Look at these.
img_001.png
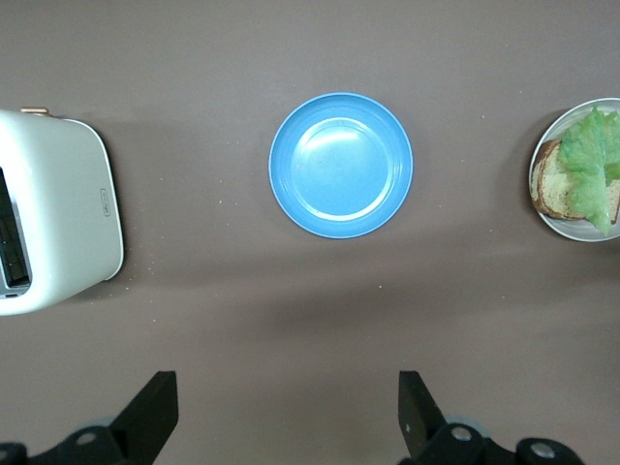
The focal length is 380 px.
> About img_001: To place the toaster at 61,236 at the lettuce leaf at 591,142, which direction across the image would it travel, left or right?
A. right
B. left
A
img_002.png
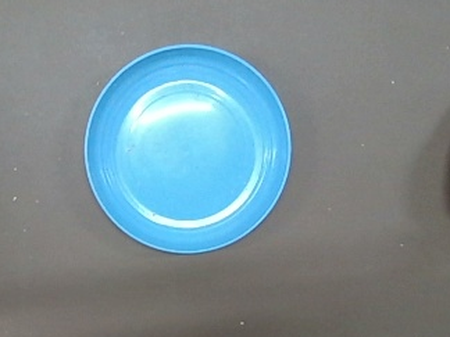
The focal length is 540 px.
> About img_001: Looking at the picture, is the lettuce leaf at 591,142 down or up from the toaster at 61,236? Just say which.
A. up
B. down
A
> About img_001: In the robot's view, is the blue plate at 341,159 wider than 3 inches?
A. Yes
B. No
A
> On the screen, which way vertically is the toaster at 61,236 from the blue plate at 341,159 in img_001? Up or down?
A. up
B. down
B
